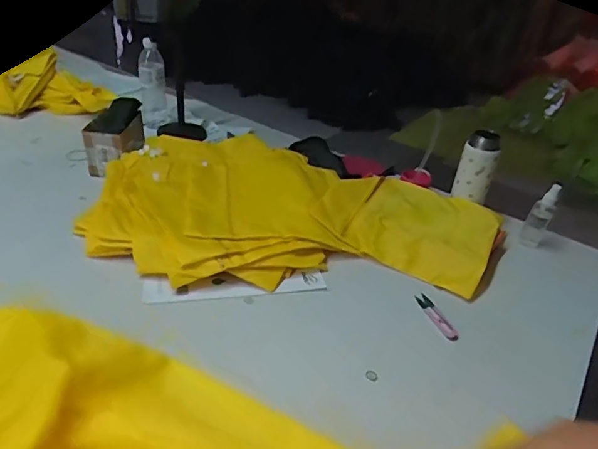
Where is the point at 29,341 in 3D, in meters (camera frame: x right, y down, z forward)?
(-0.281, 0.122, 0.488)

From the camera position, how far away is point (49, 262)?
804 mm

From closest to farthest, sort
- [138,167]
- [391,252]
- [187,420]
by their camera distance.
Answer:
[187,420], [391,252], [138,167]

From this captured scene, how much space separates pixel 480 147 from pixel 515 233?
205mm

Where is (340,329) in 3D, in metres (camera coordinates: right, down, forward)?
(0.067, 0.171, 0.764)

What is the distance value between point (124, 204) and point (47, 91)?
691 mm

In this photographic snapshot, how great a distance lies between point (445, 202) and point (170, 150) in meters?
0.588

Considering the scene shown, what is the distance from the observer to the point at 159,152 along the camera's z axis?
982 mm

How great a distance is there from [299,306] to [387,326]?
146mm

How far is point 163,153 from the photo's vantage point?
0.983 metres

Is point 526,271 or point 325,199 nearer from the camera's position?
point 325,199

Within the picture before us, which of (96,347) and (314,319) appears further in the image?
(314,319)

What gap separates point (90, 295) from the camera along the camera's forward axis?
2.483 feet

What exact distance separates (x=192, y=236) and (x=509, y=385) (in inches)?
23.23

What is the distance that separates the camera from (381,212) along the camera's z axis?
93.2 centimetres

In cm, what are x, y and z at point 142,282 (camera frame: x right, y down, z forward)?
(-25.0, 9.3, 74.8)

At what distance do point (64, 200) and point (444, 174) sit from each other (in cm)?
79.9

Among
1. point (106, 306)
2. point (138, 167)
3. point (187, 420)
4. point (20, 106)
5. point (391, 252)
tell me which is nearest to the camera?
point (187, 420)

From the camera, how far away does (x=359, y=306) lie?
762mm

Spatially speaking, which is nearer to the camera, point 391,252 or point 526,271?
point 391,252

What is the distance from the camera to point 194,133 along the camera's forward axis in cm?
121.8

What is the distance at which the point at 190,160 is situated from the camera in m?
0.996

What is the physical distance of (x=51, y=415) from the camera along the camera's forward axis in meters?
0.454
